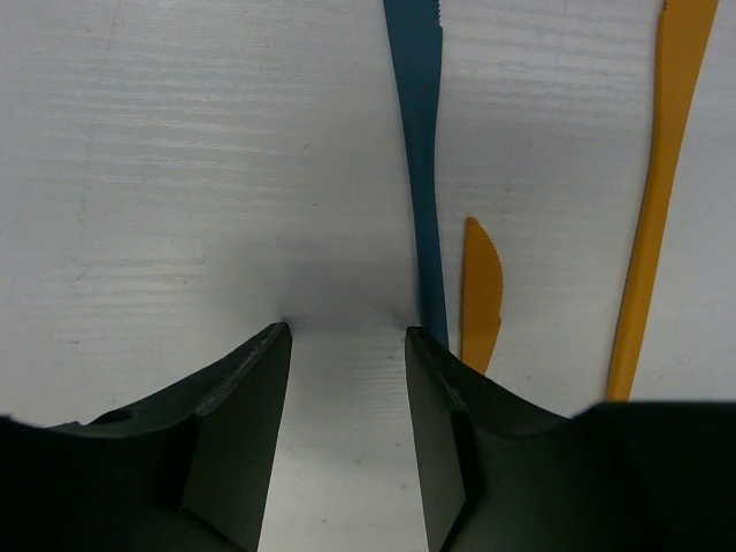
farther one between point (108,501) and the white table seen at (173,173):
the white table seen at (173,173)
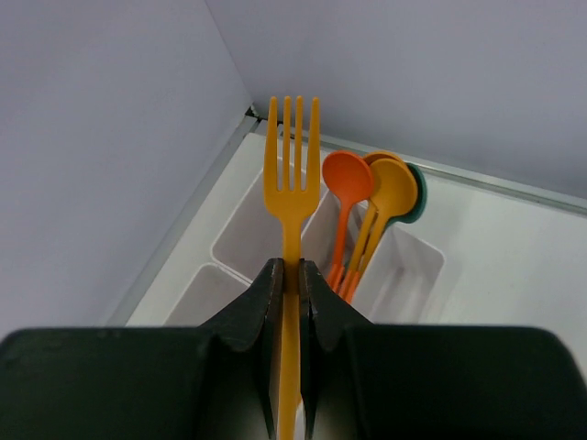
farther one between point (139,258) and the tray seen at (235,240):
point (139,258)
